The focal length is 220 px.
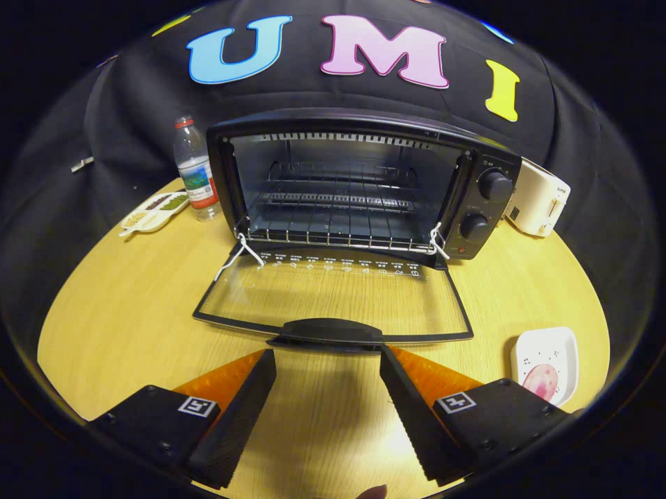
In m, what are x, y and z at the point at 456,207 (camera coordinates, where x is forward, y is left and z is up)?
(0.217, -0.137, 0.054)

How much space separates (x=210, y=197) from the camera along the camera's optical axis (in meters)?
0.329

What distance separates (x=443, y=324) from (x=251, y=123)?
0.311 metres

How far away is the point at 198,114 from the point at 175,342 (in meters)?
0.716

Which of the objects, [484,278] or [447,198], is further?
[484,278]

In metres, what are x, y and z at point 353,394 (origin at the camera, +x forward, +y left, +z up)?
(0.157, -0.019, -0.146)

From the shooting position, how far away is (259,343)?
0.193 meters

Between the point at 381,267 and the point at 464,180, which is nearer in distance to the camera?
the point at 464,180

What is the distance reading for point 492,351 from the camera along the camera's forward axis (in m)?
0.187

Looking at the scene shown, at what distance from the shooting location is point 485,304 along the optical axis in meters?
0.250

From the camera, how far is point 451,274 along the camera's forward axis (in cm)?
29.7

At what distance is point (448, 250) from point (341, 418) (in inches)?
9.95

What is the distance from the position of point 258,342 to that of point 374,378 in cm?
11.9

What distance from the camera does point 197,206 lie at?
327mm

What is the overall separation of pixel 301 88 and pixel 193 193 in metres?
0.456

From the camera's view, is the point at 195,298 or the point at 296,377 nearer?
the point at 296,377

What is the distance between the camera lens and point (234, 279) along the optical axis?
25.3 centimetres

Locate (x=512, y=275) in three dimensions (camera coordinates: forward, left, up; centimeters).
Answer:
(30.1, -32.3, -5.2)

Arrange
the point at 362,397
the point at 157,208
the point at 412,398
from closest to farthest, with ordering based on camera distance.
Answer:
the point at 412,398 < the point at 362,397 < the point at 157,208

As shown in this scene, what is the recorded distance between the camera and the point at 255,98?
46.3 cm

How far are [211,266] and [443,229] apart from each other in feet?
1.005

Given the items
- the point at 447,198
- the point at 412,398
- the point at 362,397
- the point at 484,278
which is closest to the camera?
the point at 412,398

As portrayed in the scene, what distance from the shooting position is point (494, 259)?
0.335 meters
